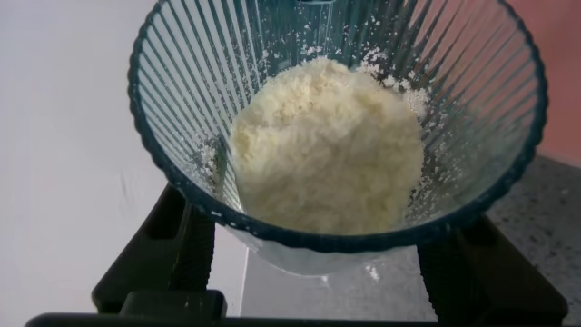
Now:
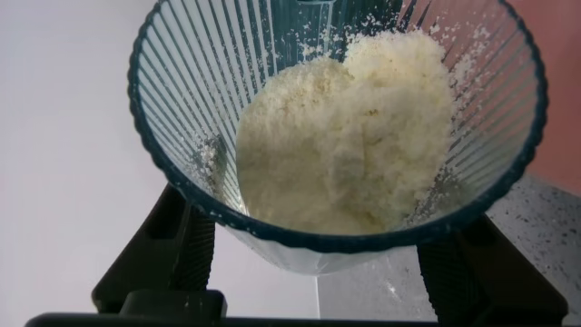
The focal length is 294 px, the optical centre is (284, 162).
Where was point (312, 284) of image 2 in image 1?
[242, 275]
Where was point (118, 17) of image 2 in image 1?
out of view
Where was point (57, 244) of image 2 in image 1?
out of view
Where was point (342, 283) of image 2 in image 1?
[274, 274]
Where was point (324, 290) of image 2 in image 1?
[253, 281]
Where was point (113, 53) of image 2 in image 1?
out of view
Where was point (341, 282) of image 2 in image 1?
[273, 273]
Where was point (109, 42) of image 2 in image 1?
out of view
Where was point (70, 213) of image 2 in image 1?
out of view
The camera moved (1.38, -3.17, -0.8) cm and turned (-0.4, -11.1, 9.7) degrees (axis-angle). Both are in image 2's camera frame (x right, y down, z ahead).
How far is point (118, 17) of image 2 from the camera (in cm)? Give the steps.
Match in image 1: out of view, so can't triangulate
Depth by eye ≈ 48.8 cm
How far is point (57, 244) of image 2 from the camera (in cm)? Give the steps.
Match in image 1: out of view, so can't triangulate
Depth by eye ≈ 53.7 cm
